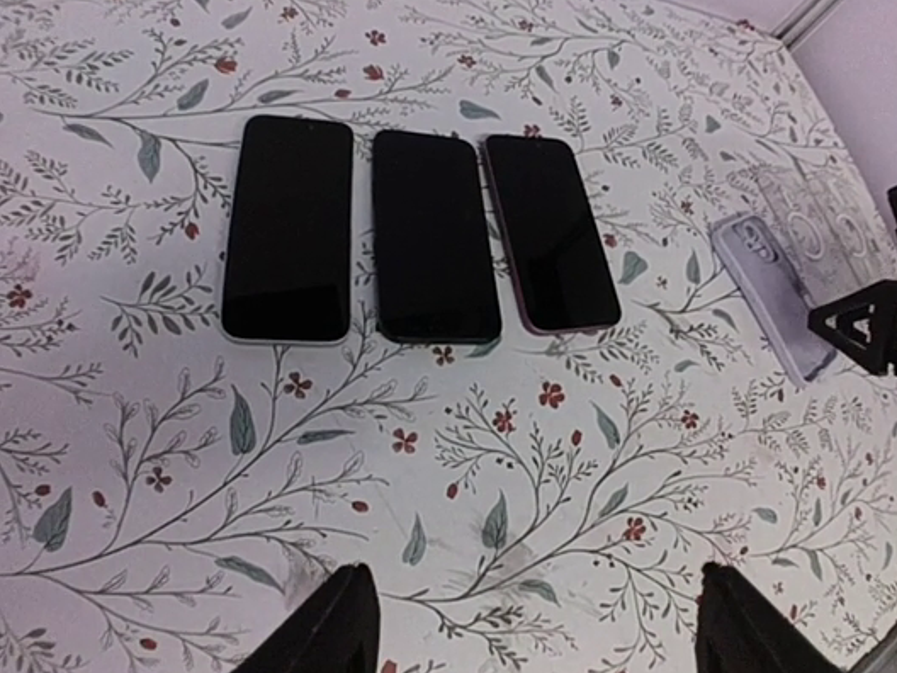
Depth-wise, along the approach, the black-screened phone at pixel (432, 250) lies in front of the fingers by 10.0 inches.
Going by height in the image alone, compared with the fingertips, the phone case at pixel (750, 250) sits higher.
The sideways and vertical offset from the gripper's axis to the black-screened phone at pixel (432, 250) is 2.4 inches to the left and 1.1 inches down.
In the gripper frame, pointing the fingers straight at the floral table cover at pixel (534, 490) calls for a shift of 0.1 inches to the left and 5.5 inches down.
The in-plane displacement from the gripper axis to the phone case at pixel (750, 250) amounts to 7.3 inches to the right and 3.0 inches down.
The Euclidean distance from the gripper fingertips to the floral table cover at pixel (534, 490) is 8.7 inches.
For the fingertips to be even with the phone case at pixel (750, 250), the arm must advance 15.4 inches.
